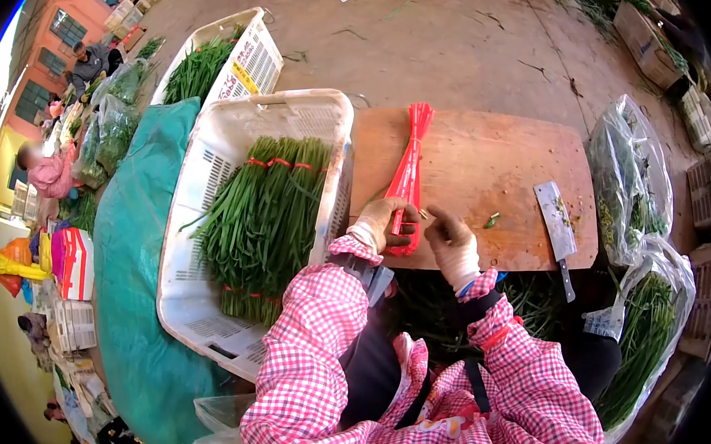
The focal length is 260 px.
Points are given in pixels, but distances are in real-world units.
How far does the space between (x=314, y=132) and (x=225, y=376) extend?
73.6 centimetres

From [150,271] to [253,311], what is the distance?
1.139 ft

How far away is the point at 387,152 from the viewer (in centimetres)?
54.2

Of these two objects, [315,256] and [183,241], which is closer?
[315,256]

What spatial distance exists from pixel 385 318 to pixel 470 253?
1.484 ft

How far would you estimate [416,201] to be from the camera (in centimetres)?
50.5

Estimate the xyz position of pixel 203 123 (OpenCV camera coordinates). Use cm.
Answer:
(-42.7, -27.3, 58.7)

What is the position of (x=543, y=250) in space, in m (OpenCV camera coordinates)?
(0.405, 0.065, 0.440)

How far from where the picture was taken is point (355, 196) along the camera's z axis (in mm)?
539

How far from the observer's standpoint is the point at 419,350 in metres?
0.52

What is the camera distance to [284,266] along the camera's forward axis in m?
0.62

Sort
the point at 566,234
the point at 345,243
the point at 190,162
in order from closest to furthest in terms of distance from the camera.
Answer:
the point at 345,243 → the point at 566,234 → the point at 190,162

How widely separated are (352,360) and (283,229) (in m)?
0.40

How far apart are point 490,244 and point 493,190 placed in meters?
0.12

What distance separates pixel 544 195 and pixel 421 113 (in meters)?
0.34

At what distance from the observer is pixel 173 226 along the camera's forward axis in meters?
0.55

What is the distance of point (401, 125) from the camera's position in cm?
54.7

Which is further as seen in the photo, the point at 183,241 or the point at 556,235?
the point at 183,241

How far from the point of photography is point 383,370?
1.205 ft

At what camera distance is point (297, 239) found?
641 millimetres

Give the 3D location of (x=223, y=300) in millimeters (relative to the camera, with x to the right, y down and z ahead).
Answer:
(-432, 262, 731)

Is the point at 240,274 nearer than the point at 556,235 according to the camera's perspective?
No

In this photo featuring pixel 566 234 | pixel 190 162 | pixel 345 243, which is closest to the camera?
pixel 345 243
